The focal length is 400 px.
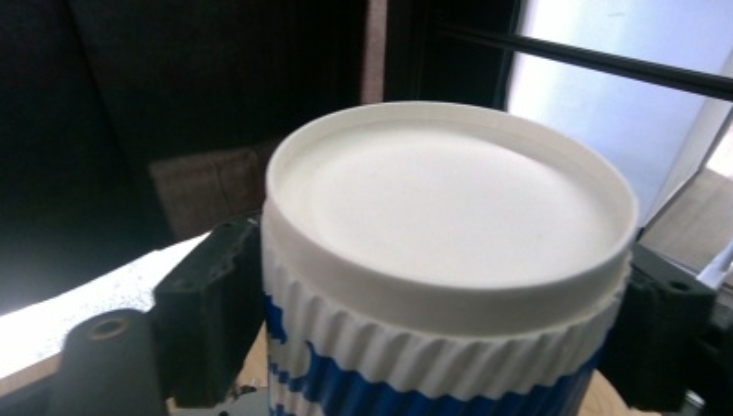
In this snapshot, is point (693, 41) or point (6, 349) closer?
point (6, 349)

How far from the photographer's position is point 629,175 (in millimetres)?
1545

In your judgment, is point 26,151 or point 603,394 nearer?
point 603,394

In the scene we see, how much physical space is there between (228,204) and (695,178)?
229.5 cm

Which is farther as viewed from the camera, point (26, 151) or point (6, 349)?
point (6, 349)

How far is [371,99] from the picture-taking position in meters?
1.619

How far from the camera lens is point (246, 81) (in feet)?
4.086

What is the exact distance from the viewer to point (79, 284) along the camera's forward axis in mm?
1243

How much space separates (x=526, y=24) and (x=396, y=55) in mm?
500

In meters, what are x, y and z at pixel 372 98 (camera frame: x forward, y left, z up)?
(1.619, -0.027, 0.446)

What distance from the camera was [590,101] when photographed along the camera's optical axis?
154.7 centimetres

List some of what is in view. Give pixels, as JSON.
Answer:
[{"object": "top cup", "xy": [444, 259]}]

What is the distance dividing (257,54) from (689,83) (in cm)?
112.6

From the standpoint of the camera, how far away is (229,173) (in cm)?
136.3

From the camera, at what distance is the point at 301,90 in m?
1.388

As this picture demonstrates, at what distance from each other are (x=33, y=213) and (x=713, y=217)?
2.553 metres

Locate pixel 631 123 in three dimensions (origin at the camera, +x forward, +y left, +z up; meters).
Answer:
(1.472, -0.995, 0.317)

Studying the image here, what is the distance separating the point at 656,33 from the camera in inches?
50.87
